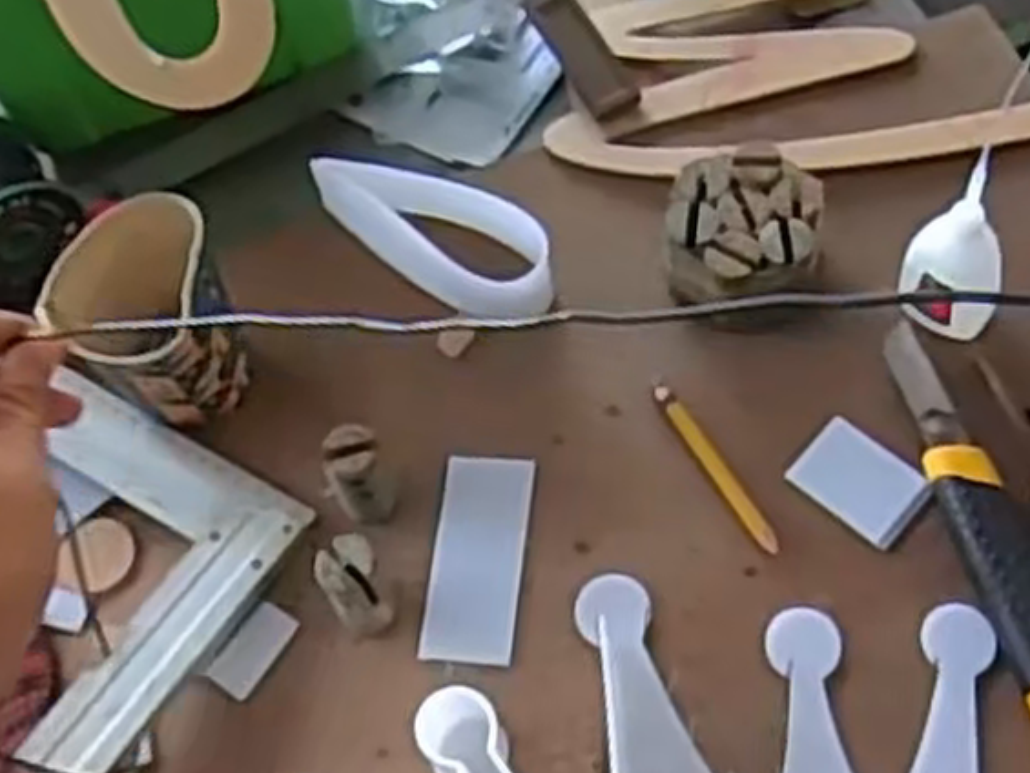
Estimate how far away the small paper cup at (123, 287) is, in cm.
63.3
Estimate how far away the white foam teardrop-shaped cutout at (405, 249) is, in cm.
69.5
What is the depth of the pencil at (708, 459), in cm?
63.1
